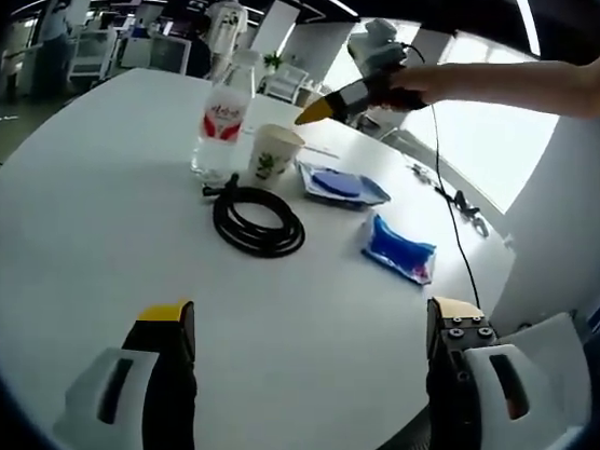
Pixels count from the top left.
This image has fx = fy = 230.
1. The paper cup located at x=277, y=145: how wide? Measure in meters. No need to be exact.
0.06
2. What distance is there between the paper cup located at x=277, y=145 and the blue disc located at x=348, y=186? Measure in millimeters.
203
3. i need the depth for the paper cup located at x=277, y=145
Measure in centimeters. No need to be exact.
29
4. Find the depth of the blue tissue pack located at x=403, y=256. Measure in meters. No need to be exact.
0.33
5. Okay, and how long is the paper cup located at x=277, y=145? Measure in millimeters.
97
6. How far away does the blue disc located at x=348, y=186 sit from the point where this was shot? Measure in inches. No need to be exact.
18
